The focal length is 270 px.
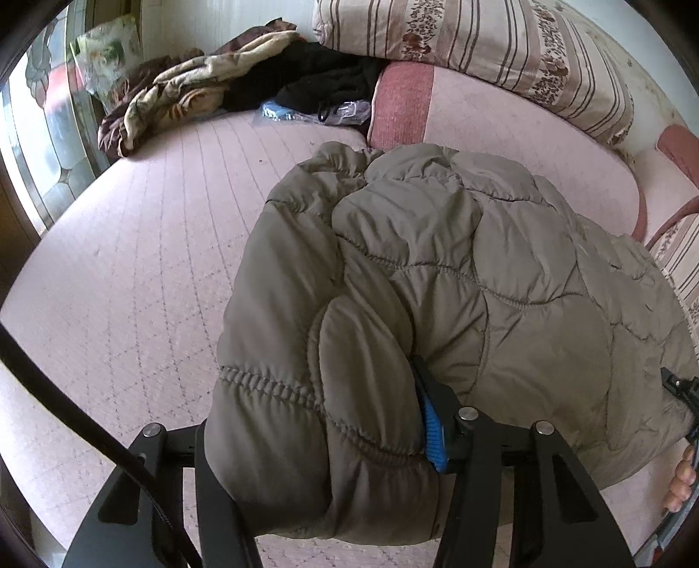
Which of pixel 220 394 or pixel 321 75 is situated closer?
pixel 220 394

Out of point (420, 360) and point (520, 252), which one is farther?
point (520, 252)

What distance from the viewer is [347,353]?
0.306 ft

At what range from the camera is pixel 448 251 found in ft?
0.476

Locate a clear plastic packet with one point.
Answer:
(345, 112)

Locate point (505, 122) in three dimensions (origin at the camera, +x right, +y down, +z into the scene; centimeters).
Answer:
(29.7, -32.2, 36.8)

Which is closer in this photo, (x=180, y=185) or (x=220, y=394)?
(x=220, y=394)

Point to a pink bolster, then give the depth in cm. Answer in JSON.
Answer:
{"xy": [402, 99], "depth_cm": 39.7}

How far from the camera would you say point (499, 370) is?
0.118 meters

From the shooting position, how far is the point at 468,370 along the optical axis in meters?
0.121

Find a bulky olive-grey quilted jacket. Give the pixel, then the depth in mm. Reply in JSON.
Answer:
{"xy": [437, 280], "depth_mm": 136}

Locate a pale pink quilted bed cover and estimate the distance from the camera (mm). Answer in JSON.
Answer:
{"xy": [132, 261], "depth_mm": 227}

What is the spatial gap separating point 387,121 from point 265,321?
48.7cm

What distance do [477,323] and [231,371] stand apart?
11.9 centimetres

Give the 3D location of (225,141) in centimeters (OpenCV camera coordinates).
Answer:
(-22.1, -27.1, 39.0)

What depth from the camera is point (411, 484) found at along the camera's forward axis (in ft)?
0.258

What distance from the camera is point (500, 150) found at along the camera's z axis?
15.52 inches

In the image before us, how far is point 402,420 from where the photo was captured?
0.287 feet

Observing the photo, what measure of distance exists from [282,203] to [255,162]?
28.0 centimetres

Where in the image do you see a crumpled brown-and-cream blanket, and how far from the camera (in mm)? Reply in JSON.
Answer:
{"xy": [175, 99], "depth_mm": 378}

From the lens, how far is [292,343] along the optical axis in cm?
9.0

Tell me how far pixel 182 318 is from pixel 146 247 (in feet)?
0.405
